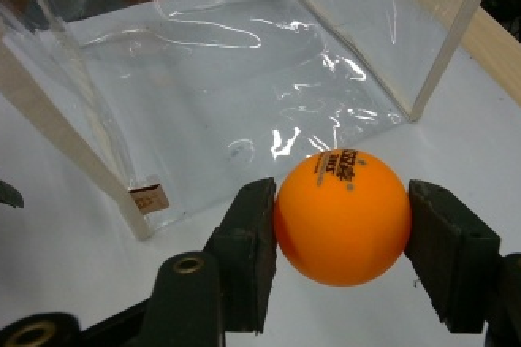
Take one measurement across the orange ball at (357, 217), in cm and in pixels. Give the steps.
Actual size ≈ 3.2 cm
Edges: (274, 217), (410, 217)
Size in the image = 410 - 274 = 136 px
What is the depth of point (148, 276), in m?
0.232
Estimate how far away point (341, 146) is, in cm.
29.2
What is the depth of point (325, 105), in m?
0.310
